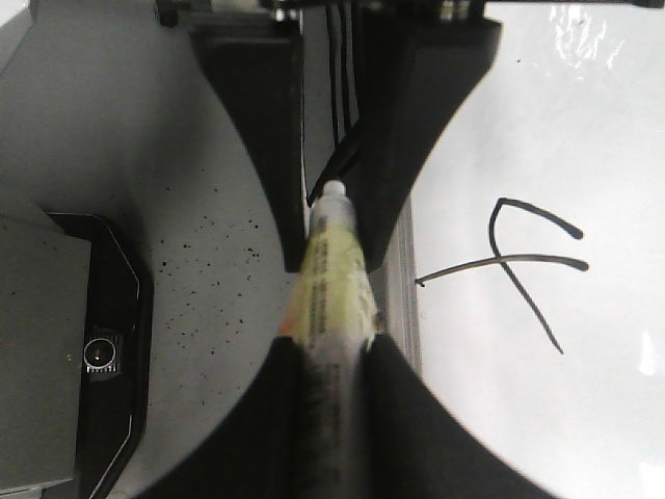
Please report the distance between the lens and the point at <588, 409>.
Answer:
around 9.1 in
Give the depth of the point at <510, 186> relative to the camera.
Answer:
around 10.6 in
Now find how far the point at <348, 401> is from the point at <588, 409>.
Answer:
around 7.1 in
